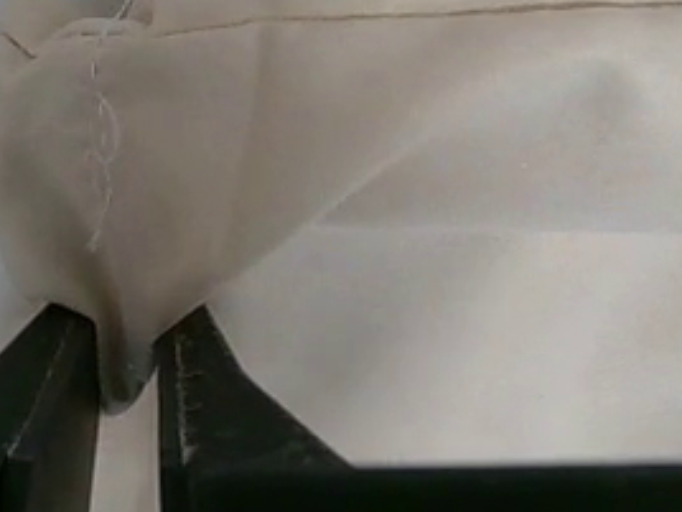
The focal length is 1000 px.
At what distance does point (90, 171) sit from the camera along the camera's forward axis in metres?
0.139

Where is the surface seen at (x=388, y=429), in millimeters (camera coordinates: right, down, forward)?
(8, 30, 182)

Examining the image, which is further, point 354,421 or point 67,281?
point 354,421

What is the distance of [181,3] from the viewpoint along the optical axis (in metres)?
0.135

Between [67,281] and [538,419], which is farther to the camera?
[538,419]

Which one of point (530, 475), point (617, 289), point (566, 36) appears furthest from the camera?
point (617, 289)

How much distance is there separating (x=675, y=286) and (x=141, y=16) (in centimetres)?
9.6

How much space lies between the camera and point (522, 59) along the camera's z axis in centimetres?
13.8

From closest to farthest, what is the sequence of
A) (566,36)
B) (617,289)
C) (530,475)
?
(530,475)
(566,36)
(617,289)

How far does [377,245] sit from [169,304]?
35 mm

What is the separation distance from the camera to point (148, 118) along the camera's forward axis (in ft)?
0.455

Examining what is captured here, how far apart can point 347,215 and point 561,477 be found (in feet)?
0.389

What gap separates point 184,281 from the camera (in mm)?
145

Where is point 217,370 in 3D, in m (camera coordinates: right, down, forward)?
(-0.013, 0.012, 0.108)

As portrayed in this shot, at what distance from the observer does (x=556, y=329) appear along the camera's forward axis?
0.571 feet

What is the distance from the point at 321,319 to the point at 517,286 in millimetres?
31

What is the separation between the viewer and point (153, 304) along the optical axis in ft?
0.475

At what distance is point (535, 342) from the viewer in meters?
0.175

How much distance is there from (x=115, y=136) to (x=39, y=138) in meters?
0.012

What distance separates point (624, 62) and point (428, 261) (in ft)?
0.138

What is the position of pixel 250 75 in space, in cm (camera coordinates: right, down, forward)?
(-1.3, -2.5, 13.9)

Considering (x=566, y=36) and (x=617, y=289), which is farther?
(x=617, y=289)

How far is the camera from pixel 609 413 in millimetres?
187
